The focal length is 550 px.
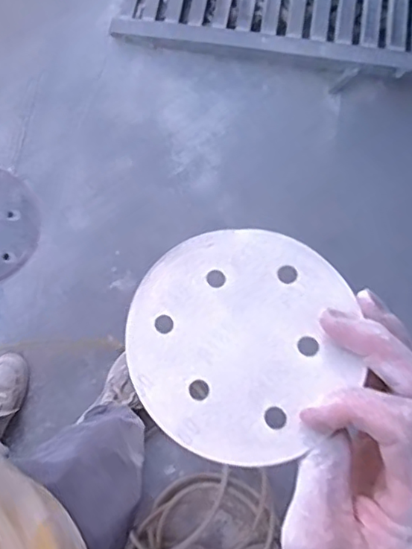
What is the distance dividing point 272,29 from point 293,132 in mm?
256

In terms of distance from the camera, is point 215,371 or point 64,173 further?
point 64,173

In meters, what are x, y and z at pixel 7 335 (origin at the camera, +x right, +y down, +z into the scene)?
(-0.452, 0.138, 1.238)

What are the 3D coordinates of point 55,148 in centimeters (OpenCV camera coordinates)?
(-37.9, -31.6, 133.0)

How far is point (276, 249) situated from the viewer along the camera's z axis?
0.312 meters

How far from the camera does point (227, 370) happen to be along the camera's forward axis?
29.5cm

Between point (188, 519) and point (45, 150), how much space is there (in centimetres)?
90.1

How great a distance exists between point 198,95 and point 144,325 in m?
1.150

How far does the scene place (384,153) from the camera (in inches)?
54.37

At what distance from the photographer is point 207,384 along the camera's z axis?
29.3cm

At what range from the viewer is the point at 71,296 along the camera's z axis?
129.8 cm

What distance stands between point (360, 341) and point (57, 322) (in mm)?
1091

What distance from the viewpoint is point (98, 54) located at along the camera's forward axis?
1.331m

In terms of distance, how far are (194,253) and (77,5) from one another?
1.273 metres

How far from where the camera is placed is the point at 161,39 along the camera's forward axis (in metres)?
1.314

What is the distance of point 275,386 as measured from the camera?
0.289 m

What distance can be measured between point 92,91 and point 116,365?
0.676 m

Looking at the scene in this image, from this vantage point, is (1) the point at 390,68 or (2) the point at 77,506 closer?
(2) the point at 77,506

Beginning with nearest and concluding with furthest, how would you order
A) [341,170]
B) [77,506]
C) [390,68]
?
[77,506], [390,68], [341,170]

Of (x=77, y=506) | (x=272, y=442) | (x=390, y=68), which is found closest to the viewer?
(x=272, y=442)

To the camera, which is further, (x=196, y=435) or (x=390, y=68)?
(x=390, y=68)

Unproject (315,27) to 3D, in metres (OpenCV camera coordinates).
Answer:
(0.257, -0.583, 1.279)

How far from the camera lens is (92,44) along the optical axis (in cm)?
133.3
